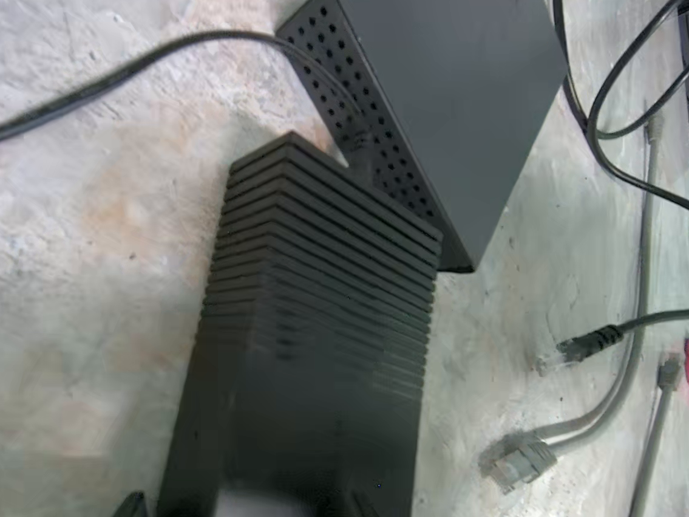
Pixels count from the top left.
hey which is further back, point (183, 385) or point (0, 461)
Point (183, 385)
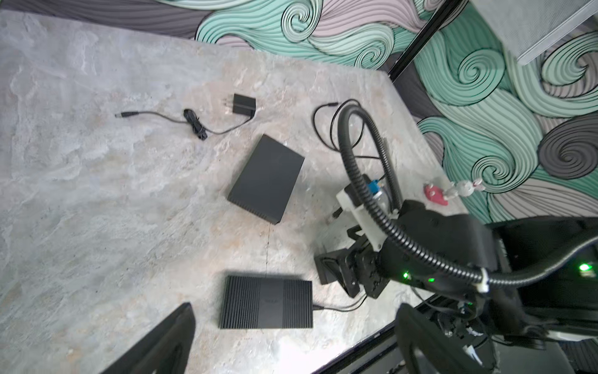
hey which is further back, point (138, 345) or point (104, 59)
Point (104, 59)
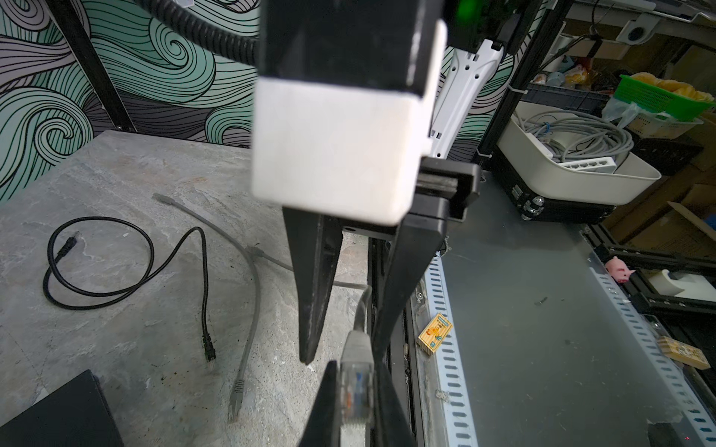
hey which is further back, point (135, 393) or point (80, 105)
Point (80, 105)
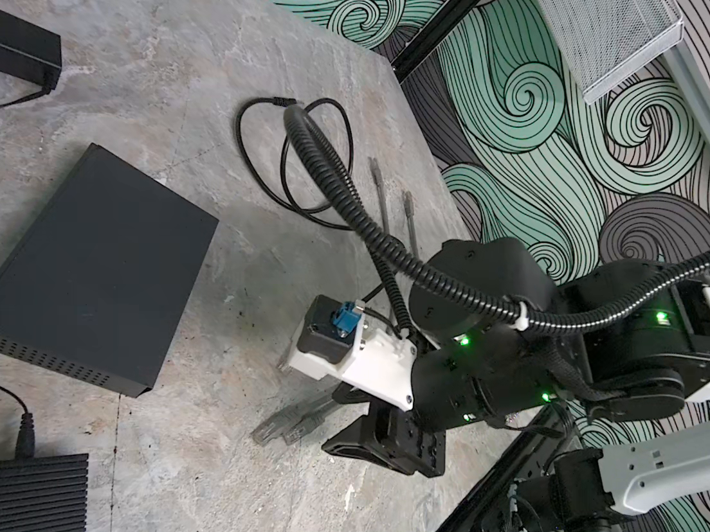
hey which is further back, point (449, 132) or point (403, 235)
Point (449, 132)
